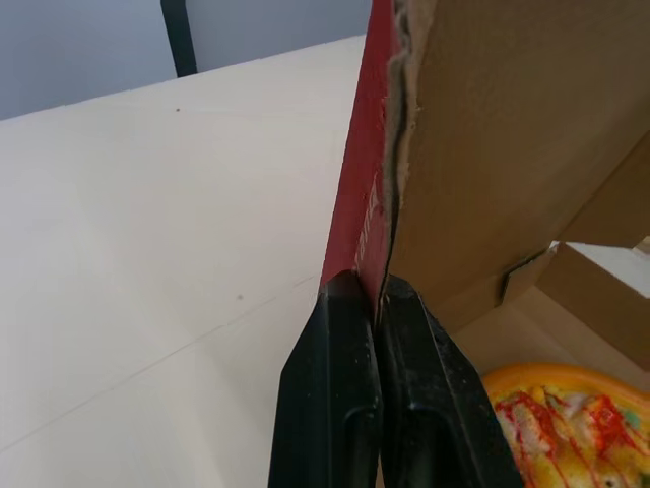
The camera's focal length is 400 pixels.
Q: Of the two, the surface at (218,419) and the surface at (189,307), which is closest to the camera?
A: the surface at (218,419)
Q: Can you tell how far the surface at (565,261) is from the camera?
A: roughly 29.2 cm
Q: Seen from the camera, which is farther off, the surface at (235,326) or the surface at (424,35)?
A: the surface at (235,326)
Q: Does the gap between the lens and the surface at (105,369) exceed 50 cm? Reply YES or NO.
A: NO
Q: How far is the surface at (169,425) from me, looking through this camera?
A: roughly 23.3 cm
